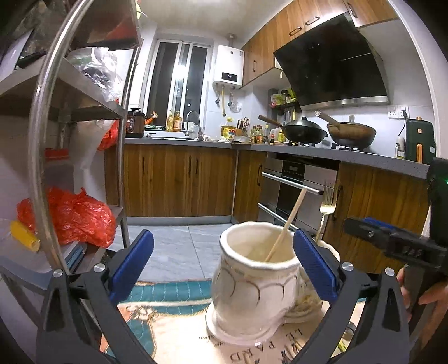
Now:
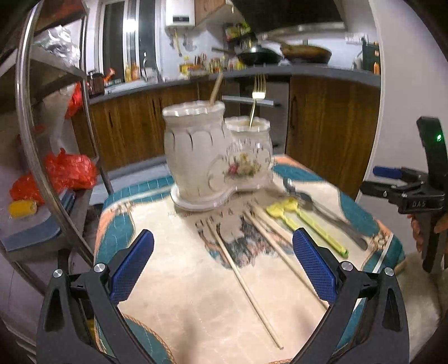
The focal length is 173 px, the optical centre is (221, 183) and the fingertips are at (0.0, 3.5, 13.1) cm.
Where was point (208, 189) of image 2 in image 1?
[256, 330]
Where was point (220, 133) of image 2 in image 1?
[293, 283]
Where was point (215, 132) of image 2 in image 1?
[289, 284]
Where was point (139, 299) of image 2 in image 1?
out of view
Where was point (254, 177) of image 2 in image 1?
[306, 311]
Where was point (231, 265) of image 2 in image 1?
out of view
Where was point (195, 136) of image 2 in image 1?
[265, 290]
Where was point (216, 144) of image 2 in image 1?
[286, 297]
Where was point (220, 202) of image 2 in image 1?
[263, 339]
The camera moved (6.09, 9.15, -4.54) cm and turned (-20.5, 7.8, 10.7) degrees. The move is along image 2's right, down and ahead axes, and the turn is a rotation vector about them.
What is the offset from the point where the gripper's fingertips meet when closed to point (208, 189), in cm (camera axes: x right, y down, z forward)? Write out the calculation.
Match in image 1: (256, 330)
Lens distortion: too large to triangulate
Depth ≈ 24.0 cm
Right of the camera = (x - centre x) * depth / focal length = (208 - 221) * 24.0 / 173 = -1.8 cm
Down from the camera = (y - centre y) * depth / focal length = (189 - 183) * 24.0 / 173 = 0.8 cm
Offset = (right, down, depth) - fingertips = (-1.8, 0.8, 24.0) - (0.0, 3.5, 13.1) = (-1.8, -2.7, 10.9) cm
Would the fingertips close on that exact spot? no
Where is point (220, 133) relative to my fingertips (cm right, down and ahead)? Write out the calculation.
Match in image 1: (293, 283)
Lens distortion: too large to triangulate
Depth ≈ 21.0 cm
Right of the camera ≈ -0.2 cm
Down from the camera ≈ -6.3 cm
Offset = (right, down, depth) - fingertips = (-0.2, -6.3, 21.0) - (0.0, 3.5, 13.1) = (-0.2, -9.8, 7.9) cm
Would the fingertips close on that exact spot? no
